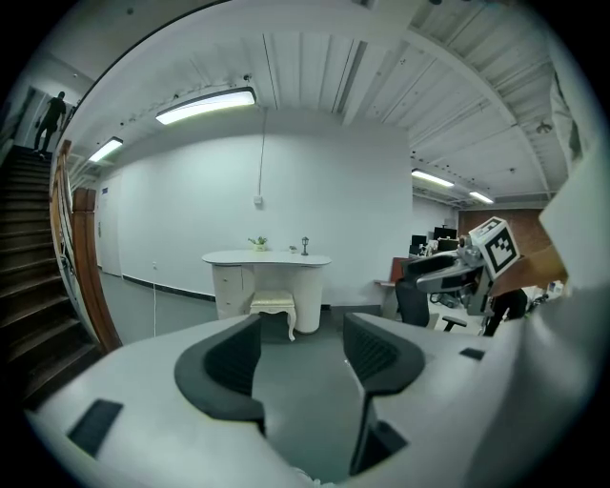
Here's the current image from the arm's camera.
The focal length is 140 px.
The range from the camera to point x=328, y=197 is 1.70 m.
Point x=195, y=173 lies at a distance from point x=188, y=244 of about 0.98 m.
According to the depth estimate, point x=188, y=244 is 1.67 m from the camera.
